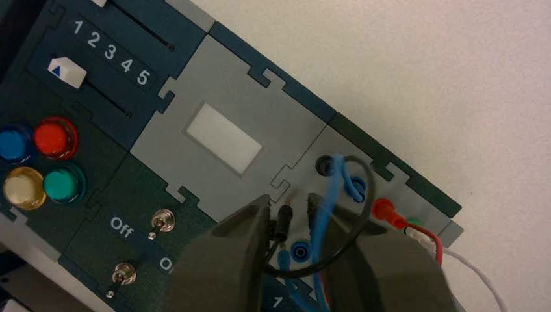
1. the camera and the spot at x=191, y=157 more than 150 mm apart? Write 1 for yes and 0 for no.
1
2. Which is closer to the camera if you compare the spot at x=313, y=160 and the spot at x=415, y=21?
the spot at x=313, y=160
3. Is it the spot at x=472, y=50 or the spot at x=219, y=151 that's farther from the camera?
the spot at x=472, y=50
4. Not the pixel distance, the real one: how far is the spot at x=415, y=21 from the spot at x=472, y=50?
56 mm
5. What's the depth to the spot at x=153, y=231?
204 mm
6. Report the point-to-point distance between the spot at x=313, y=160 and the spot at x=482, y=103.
176 mm
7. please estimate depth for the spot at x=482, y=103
244 mm
